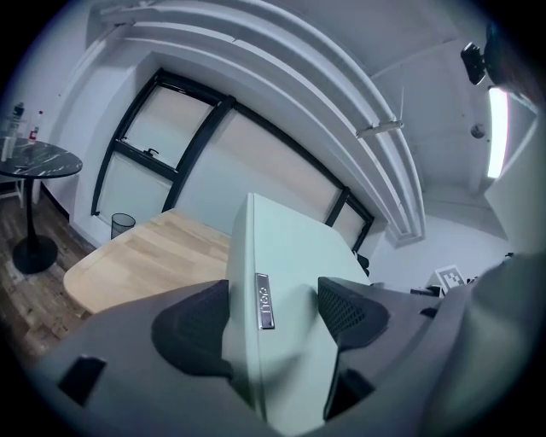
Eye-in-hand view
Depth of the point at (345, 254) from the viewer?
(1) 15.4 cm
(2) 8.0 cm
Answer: 1
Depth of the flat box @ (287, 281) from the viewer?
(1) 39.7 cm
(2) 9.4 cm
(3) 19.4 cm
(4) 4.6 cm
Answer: 2
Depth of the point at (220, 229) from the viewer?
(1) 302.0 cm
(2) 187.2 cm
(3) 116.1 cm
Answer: 3
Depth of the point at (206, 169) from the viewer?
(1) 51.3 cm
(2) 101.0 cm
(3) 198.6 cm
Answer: 2
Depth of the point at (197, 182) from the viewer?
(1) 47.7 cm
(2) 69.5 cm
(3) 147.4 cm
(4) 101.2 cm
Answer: 4
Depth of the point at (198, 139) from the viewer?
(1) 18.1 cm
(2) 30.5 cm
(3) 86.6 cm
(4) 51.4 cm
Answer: 3
